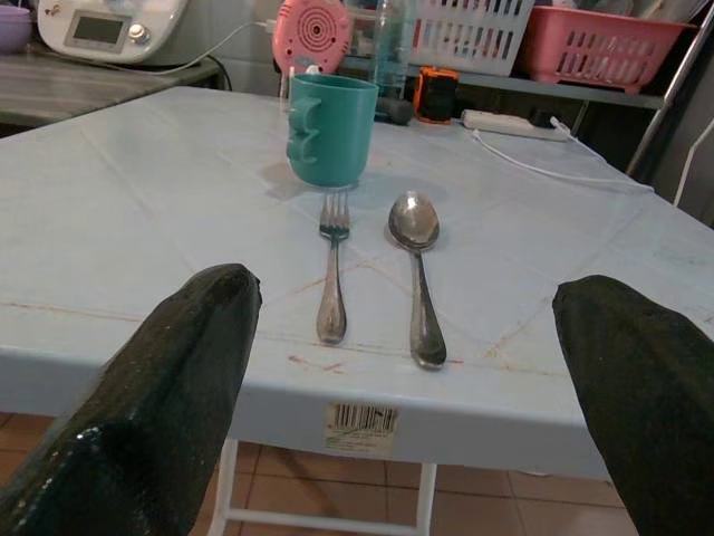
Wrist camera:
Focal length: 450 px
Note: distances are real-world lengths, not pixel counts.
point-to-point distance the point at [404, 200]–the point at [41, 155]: 340mm.
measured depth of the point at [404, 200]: 360mm.
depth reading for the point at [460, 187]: 486mm.
